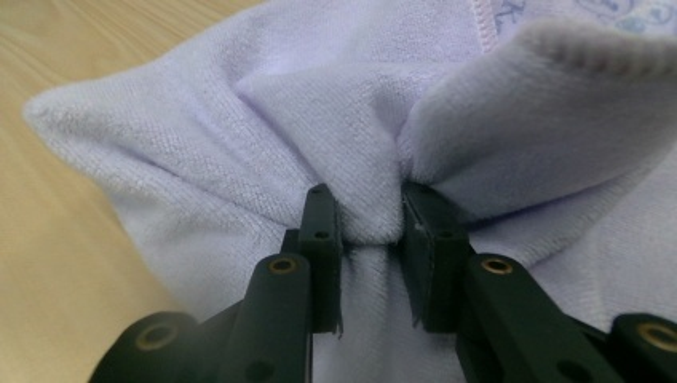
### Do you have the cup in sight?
no

